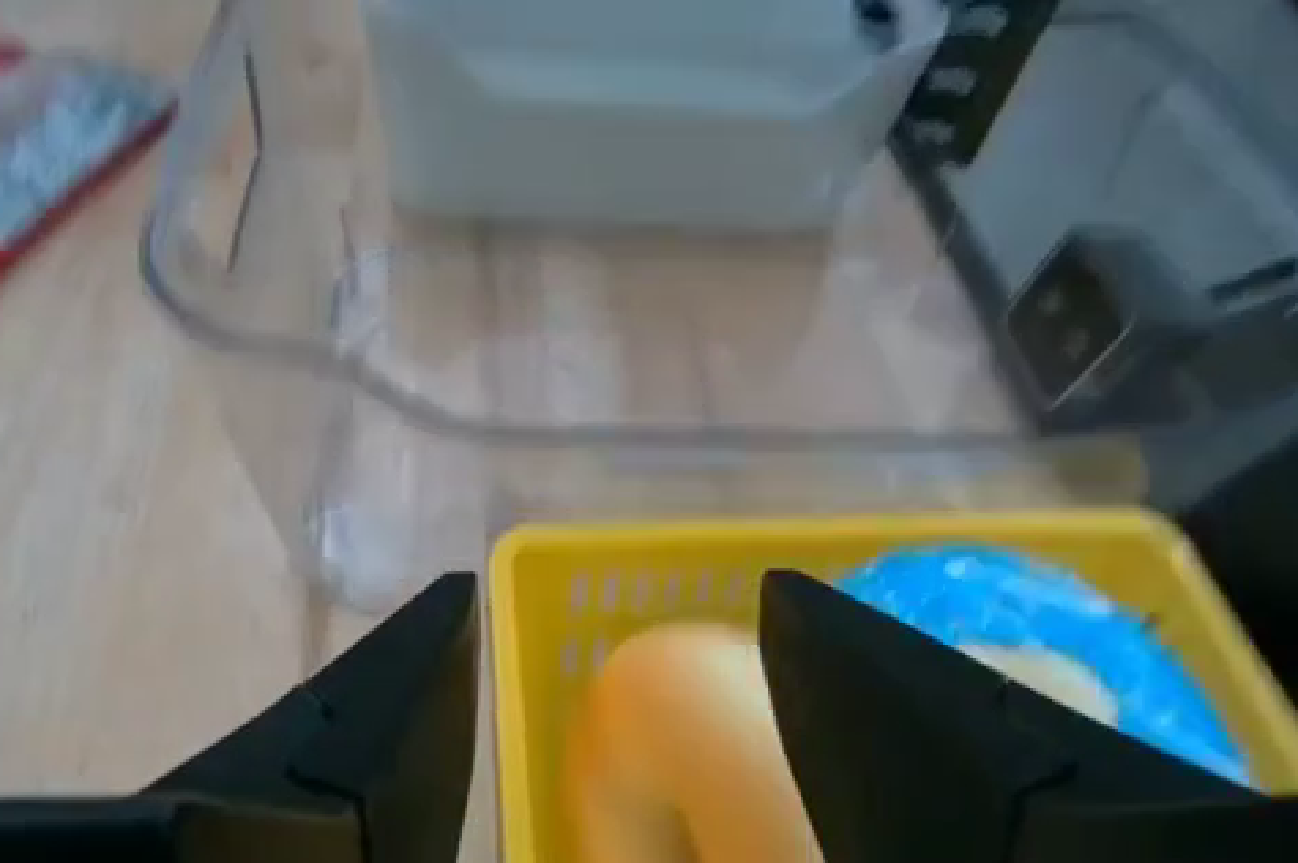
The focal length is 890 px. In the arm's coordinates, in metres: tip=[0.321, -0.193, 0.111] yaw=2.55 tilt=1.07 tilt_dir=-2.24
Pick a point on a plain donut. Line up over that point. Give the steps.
Plain donut: pixel (670, 763)
Where the gripper would land: (545, 786)
Gap right in the image: about 0.023 m
Gap up in the image: about 0.006 m
Image right, in the arm's axes = (cos(yaw), sin(yaw)) = (cos(2.55), sin(2.55)) = (-0.830, 0.558)
Image up, in the arm's axes = (-sin(yaw), cos(yaw)) = (-0.558, -0.830)
Move = gap right * image right + gap up * image up = 0.023 * (-0.830, 0.558) + 0.006 * (-0.558, -0.830) = (-0.022, 0.008) m
Target = tip + move = (0.321, -0.193) + (-0.022, 0.008) = (0.299, -0.185) m
Distance to move = sqrt((-0.022)^2 + 0.008^2) = 0.023 m
Lined up before the move (within 0.02 m)? 0.023 >= 0.02, so no
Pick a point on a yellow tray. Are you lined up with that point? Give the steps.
Yellow tray: pixel (547, 580)
Where the gripper would land: (545, 786)
Gap right in the image: about 0.000 m
Gap up in the image: about 0.046 m
Image right, in the arm's axes = (cos(yaw), sin(yaw)) = (cos(2.55), sin(2.55)) = (-0.830, 0.558)
Image up, in the arm's axes = (-sin(yaw), cos(yaw)) = (-0.558, -0.830)
Move = gap right * image right + gap up * image up = 0.000 * (-0.830, 0.558) + 0.046 * (-0.558, -0.830) = (-0.026, -0.038) m
Target = tip + move = (0.321, -0.193) + (-0.026, -0.038) = (0.295, -0.231) m
Distance to move = sqrt((-0.026)^2 + (-0.038)^2) = 0.046 m
Lined up (within 0.02 m)? 0.046 >= 0.02, so no
